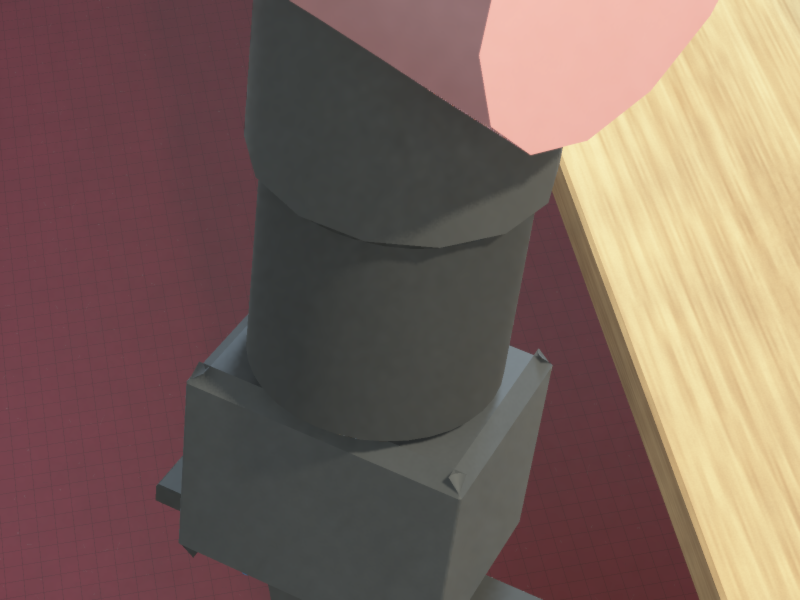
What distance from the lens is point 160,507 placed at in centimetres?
189.4

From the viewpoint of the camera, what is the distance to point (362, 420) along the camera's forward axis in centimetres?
39.5

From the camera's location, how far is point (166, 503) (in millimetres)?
470

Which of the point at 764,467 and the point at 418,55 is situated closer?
the point at 418,55

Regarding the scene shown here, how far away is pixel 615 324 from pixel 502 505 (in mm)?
423

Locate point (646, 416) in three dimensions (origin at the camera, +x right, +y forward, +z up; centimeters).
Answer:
(10.6, 82.4, -5.0)

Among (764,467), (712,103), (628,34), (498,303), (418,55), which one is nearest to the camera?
(418,55)

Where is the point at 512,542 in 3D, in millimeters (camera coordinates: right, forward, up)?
(110, 1869, -236)

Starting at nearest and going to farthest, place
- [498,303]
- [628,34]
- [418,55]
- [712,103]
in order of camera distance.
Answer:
[418,55], [628,34], [498,303], [712,103]

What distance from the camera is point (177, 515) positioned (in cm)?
188.8

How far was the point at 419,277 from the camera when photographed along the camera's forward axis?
0.371m

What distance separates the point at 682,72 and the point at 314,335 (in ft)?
1.977

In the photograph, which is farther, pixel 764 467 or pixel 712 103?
pixel 712 103

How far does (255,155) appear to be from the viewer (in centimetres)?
37.2

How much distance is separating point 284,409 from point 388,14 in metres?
0.121

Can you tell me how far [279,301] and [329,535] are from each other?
62 millimetres

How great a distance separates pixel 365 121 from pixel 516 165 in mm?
31

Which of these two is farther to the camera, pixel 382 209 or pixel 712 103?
pixel 712 103

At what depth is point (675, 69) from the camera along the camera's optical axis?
956 mm

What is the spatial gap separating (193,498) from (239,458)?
2.2 centimetres

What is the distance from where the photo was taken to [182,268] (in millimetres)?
2105

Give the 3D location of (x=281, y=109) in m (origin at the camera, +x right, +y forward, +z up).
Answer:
(-0.022, 0.357, 0.036)

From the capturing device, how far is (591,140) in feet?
3.025
